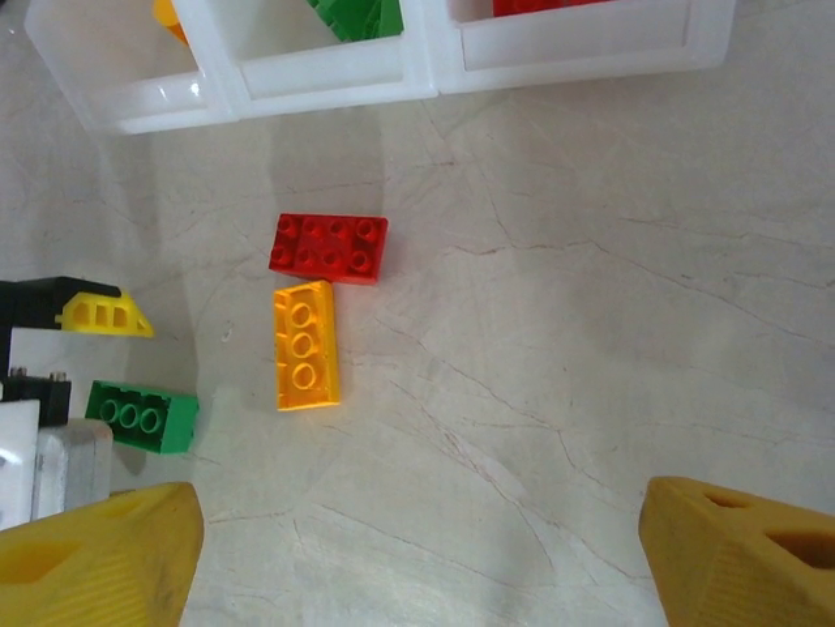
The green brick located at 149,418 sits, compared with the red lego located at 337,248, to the left in the photo.
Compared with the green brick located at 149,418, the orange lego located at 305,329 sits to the right in the photo.
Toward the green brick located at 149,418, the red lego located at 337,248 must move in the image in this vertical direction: down.
